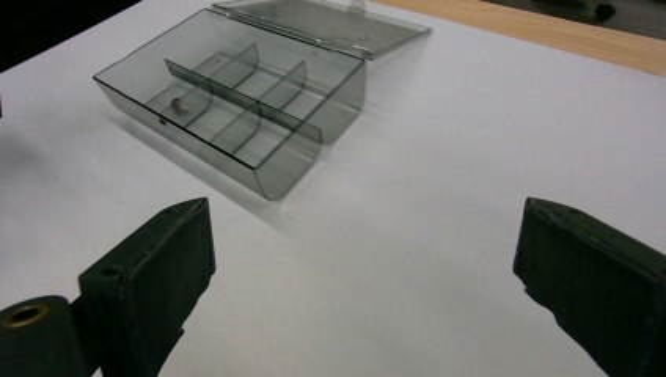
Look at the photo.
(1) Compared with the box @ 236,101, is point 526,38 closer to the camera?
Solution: nope
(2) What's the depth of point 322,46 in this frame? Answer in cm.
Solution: 26.8 cm
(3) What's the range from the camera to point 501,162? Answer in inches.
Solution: 9.5 in
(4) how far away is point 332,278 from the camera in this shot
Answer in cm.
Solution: 20.2 cm
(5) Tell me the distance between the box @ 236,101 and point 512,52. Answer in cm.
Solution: 25.7 cm
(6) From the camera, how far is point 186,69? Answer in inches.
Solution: 11.8 in
